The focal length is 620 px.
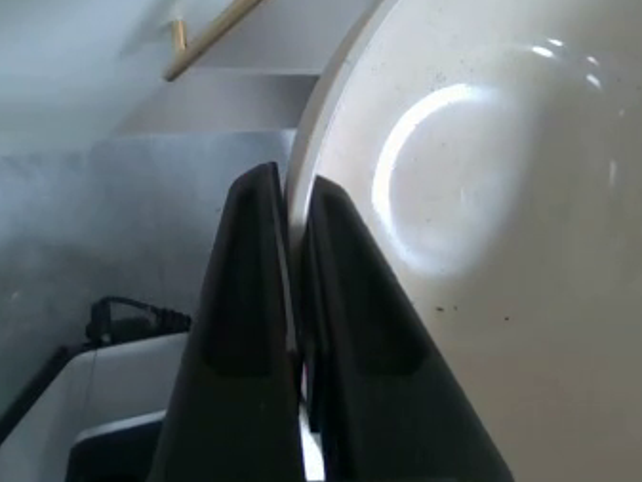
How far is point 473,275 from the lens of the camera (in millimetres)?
179

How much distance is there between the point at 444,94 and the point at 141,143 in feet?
2.620

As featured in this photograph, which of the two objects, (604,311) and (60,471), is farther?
(60,471)

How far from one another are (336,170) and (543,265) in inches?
2.78

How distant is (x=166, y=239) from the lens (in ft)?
3.031

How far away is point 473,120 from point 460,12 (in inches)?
1.27

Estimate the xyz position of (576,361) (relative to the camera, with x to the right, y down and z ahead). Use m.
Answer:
(0.070, 0.033, 0.182)

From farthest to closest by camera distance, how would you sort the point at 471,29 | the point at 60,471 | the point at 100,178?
the point at 100,178
the point at 60,471
the point at 471,29

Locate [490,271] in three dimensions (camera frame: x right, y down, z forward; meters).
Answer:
(0.047, 0.008, 0.180)

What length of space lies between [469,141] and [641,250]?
2.28 inches

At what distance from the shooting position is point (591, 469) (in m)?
0.170

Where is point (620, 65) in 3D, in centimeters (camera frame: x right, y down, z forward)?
(7.6, -4.5, 16.8)

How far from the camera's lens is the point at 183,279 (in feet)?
3.101

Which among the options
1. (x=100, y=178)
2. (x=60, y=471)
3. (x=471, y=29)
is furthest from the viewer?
(x=100, y=178)

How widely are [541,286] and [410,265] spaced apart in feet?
0.132

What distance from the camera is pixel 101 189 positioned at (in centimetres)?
86.2

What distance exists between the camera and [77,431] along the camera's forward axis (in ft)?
1.941

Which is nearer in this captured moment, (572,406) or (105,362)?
(572,406)

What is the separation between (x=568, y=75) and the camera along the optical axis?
0.169 meters

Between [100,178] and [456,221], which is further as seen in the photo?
[100,178]

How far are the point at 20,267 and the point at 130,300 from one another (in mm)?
160

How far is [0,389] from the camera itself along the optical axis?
790 mm

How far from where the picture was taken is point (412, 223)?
0.557ft
